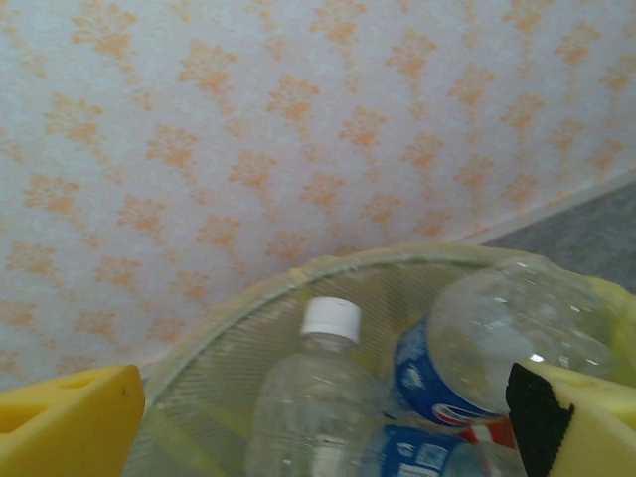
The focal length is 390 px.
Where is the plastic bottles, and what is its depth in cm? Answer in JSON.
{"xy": [316, 398], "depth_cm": 17.6}
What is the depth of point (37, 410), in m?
0.071
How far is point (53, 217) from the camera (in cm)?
44.1
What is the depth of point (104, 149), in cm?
41.3
